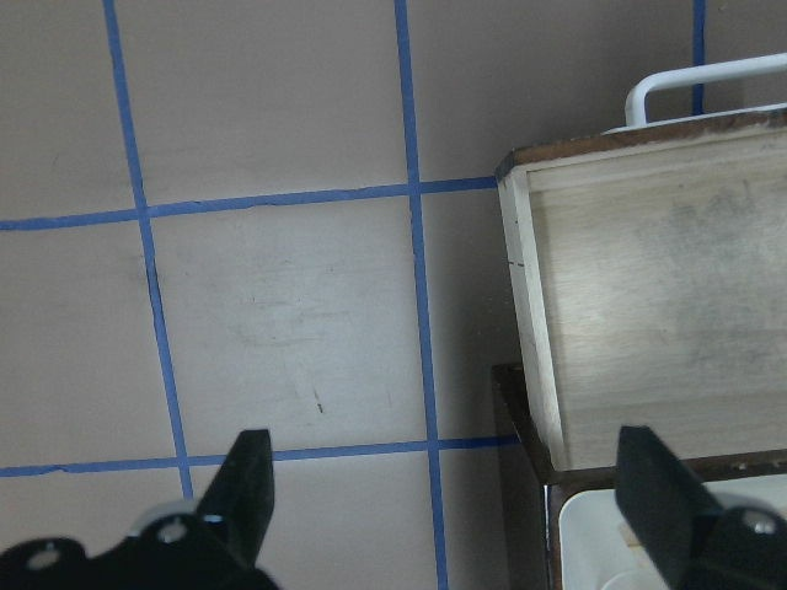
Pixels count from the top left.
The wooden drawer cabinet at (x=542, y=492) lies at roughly 12.5 inches from the camera.
